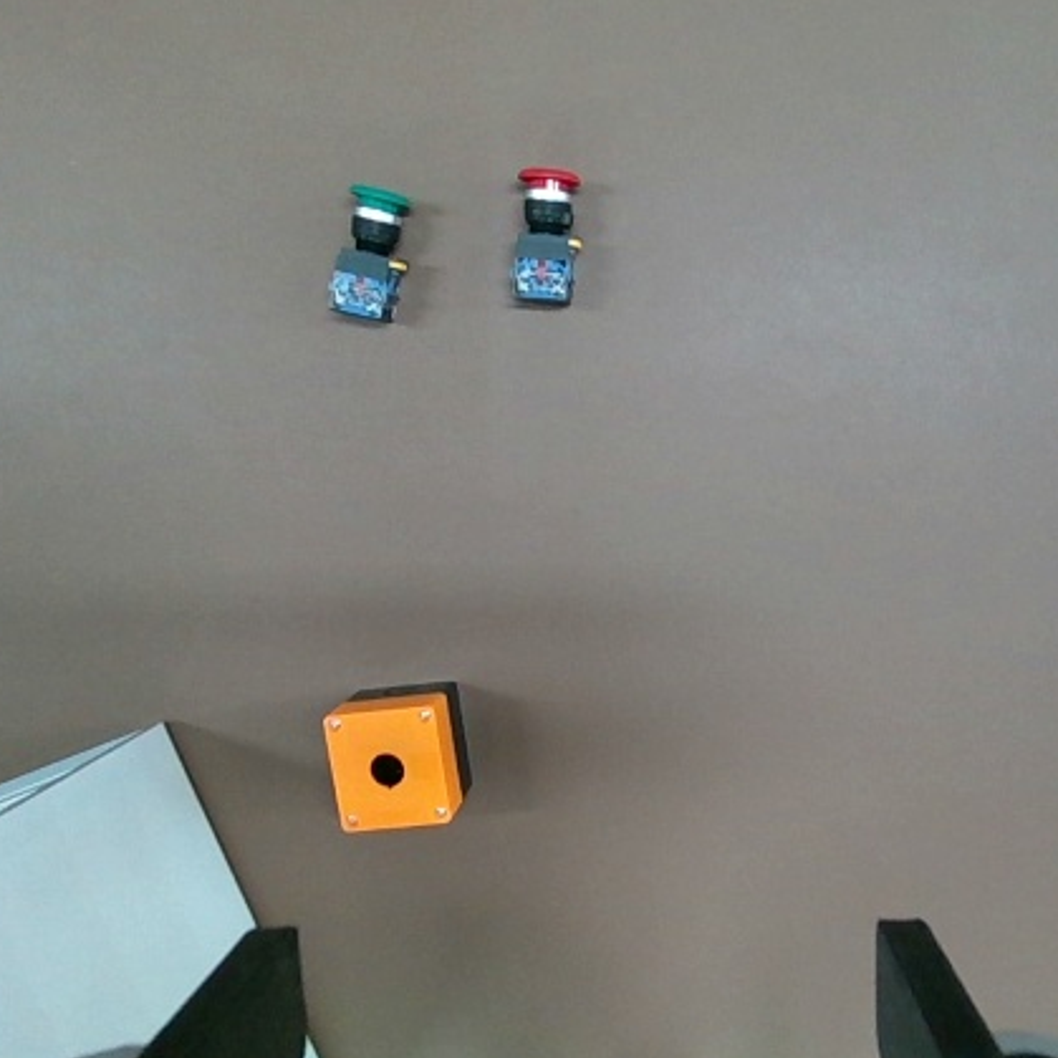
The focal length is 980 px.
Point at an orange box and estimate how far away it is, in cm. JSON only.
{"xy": [400, 756], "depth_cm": 61.8}
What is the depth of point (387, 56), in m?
0.61
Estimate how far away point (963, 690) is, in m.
0.66
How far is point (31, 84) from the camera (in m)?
0.62
